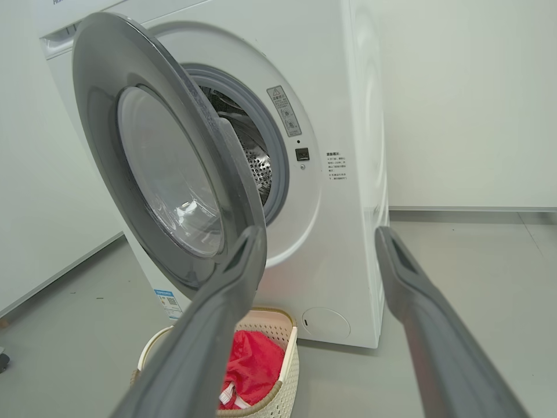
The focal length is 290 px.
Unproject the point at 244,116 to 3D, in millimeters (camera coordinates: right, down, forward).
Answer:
(-52, -138, 429)

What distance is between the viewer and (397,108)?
82.8 cm

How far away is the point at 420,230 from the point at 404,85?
461mm

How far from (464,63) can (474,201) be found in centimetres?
41.6

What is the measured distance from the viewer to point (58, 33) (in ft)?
1.349

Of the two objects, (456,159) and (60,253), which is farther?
(60,253)

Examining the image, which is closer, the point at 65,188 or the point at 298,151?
the point at 298,151

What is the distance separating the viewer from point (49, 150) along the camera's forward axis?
96.1 centimetres

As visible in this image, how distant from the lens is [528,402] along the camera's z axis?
1.312 feet

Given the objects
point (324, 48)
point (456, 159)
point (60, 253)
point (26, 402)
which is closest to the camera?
point (324, 48)

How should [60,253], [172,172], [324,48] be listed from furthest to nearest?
[60,253] > [172,172] > [324,48]

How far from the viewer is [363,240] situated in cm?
43.8

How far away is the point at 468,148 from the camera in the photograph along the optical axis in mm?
795

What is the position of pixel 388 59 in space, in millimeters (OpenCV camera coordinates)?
(309, -426, 777)

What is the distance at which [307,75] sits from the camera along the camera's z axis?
0.356m

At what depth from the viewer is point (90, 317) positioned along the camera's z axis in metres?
0.888

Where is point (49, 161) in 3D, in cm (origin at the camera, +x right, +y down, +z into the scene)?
(-74.3, -15.5, 96.5)

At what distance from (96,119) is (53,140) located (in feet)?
2.317

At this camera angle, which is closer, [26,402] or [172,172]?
[172,172]

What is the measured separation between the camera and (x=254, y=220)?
0.282 metres

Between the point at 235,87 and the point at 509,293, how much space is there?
724 millimetres

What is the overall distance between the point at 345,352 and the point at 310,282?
7.35 inches

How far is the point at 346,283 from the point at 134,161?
420mm
